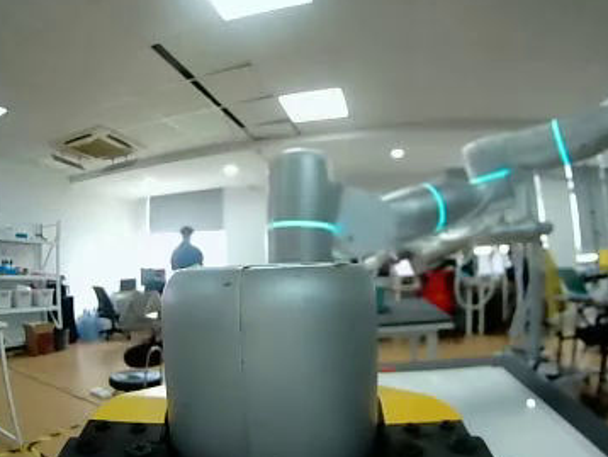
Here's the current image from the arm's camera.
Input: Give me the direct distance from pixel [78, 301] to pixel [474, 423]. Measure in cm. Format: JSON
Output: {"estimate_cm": 540.5}
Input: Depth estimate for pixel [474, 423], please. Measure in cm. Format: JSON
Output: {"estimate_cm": 44.0}
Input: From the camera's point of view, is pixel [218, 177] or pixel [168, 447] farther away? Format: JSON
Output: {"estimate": "pixel [218, 177]"}
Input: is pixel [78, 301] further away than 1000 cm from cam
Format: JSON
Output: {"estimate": false}
